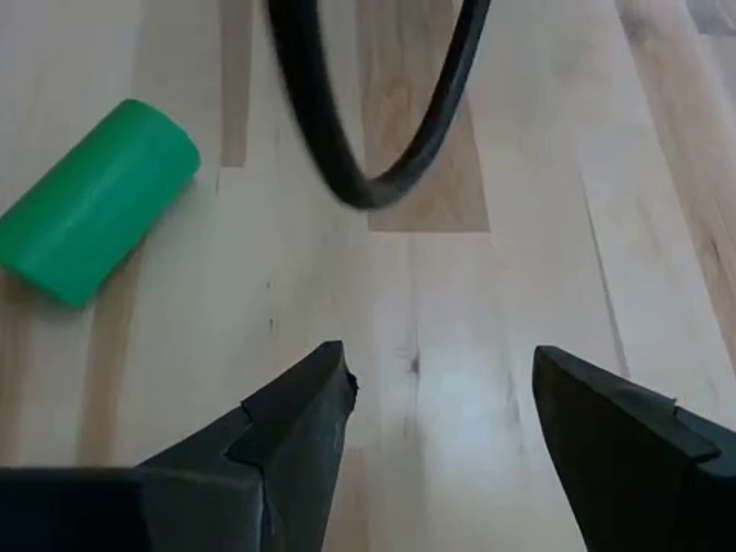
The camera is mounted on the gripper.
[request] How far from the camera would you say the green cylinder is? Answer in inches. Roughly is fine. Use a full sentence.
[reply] The distance between the camera and the green cylinder comes out to 5 inches.
